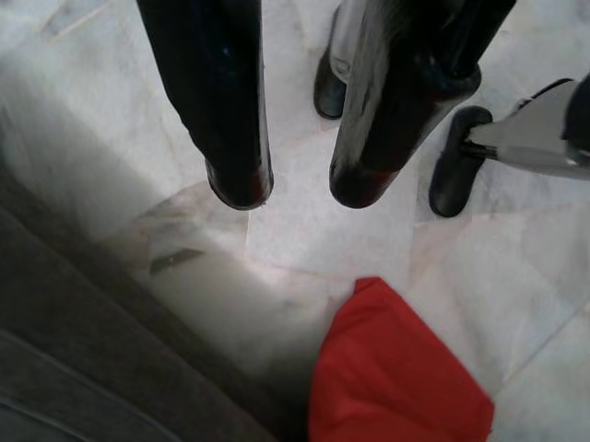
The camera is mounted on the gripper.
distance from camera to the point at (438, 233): 650 millimeters
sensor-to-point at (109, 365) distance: 325 millimeters
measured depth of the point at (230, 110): 61 millimeters
